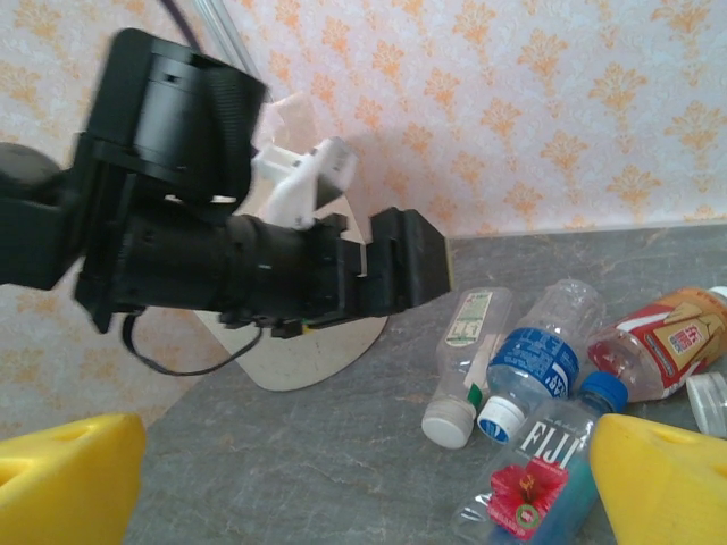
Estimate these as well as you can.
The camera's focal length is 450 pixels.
**Please tell me the depth of the point at (13,150) as seen from the camera. Report lengths in meters.**
0.211

**Is the point at (508,55) nearer the camera than the point at (368,426), or is it the reverse?**
point at (368,426)

**Report the depth value at the point at (64,377). Report lengths in meters.**
0.614

**between the point at (123,474) and the point at (603,216) which is further from camera**
point at (603,216)

**The point at (13,150) is how far from the point at (131,402)? Report lengths in meters.**
0.568

**Find the depth of the point at (131,402). Report lengths in meters.**
0.677

